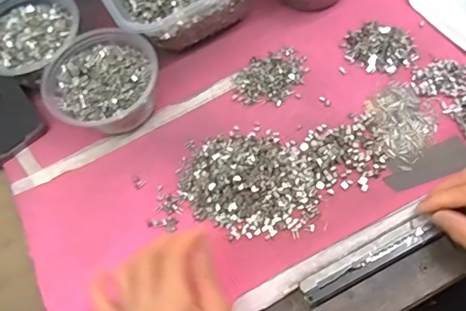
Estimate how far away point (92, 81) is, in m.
0.448
